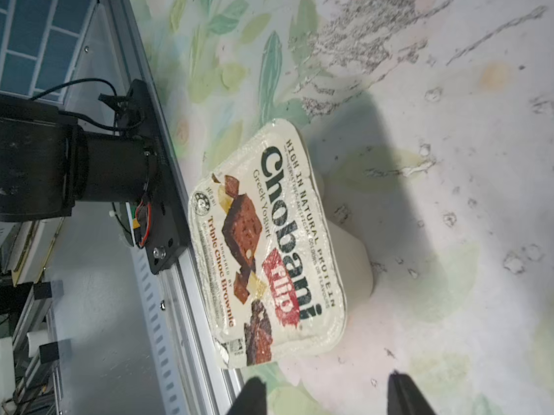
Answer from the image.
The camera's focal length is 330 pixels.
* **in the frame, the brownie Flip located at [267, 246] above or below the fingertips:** Above.
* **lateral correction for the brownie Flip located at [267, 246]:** 2.8 cm left.
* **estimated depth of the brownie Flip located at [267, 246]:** 17.3 cm.
